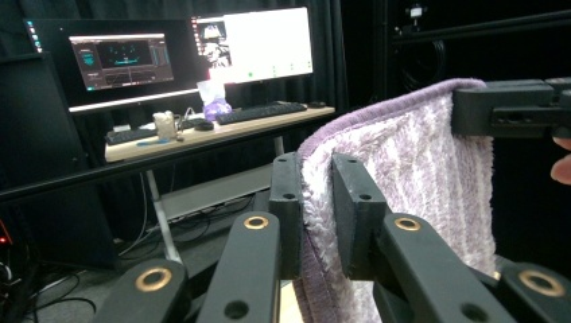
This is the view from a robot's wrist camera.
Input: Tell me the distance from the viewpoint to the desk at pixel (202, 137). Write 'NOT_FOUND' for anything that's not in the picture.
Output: 1.13 metres.
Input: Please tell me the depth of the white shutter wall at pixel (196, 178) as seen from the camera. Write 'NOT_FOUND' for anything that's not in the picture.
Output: NOT_FOUND
